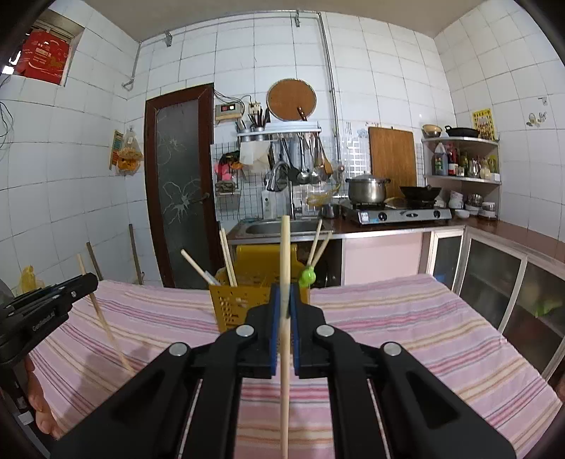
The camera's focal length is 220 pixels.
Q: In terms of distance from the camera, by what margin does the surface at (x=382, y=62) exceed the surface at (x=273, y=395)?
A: About 1.11 m.
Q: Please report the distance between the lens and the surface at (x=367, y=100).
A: About 1.43 m.
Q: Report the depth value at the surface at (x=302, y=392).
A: About 0.24 m.
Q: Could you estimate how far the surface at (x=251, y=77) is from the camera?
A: About 1.38 m.
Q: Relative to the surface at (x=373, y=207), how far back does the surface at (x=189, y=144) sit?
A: About 0.29 m.
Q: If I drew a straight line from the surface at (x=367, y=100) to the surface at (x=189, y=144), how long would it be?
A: About 1.47 m.
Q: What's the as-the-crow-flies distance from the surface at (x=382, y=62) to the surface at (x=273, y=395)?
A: About 2.23 m.
